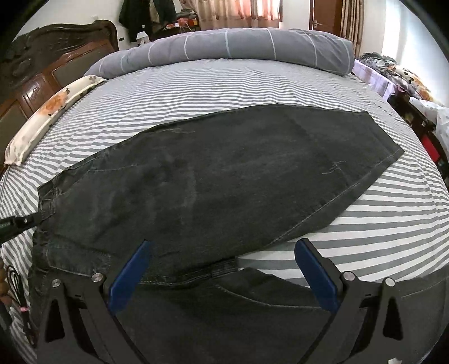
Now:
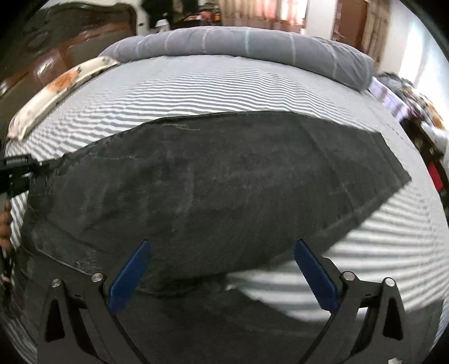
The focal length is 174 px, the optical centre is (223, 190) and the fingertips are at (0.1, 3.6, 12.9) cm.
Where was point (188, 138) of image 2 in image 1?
[184, 140]
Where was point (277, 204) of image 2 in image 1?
[274, 189]
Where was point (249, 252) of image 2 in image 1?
[254, 234]
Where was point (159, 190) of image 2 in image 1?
[163, 191]
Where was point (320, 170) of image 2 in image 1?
[311, 153]
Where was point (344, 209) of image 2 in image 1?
[339, 186]
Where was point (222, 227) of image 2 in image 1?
[225, 216]
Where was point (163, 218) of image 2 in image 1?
[170, 215]
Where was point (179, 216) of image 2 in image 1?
[185, 211]
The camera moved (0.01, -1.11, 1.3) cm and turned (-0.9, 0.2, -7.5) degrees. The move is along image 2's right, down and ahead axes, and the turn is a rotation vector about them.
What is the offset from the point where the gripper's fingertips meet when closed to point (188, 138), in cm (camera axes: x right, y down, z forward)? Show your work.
In image 1: (184, 140)
Lens distortion: small
With the camera's turn undone = (184, 140) rotated by (0.9, -0.2, 7.5) degrees = (190, 132)
Disparity in y = 132 - 138 = -6 px, too small to triangulate
Depth by eye: about 22.5 cm
Right of the camera: about -4.8 cm
Down from the camera: about -7.1 cm
From the fingertips = (right, down, depth) - fingertips = (-4.8, -7.1, 22.5) - (0.1, 3.6, 12.9) = (-4.9, -10.7, 9.6) cm
Would closing now pinch that exact spot? no
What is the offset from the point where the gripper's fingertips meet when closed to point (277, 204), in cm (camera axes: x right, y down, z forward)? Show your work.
In image 1: (274, 189)
Lens distortion: small
With the camera's turn undone = (274, 189) rotated by (0.9, -0.2, 7.5) degrees = (273, 193)
Disparity in y = 193 - 204 = -11 px
Pixels from centre = 193 - 190 = 3 px
Depth = (focal length * move down - pixels from centre * move ahead) / disparity = (174 * (-1.11) - 3 * 1.3) / (-11) = (-193.14 - 3.9) / (-11) = -197.04 / (-11) = 17.9 cm
Right of the camera: about 5.7 cm
Down from the camera: about 1.5 cm
From the fingertips = (right, down, depth) - fingertips = (5.7, 1.5, 17.9) - (0.1, 3.6, 12.9) = (5.6, -2.1, 5.0) cm
Would closing now pinch that exact spot? no
